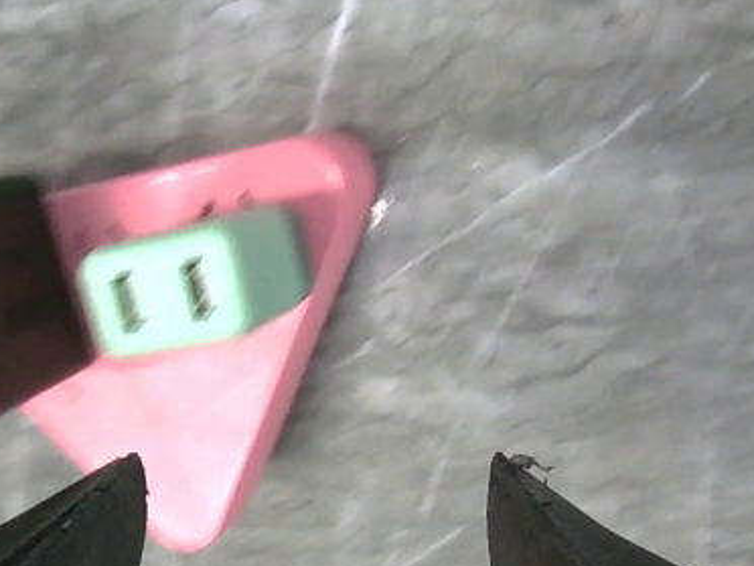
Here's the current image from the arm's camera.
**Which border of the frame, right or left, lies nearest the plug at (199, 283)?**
left

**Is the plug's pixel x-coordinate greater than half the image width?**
no

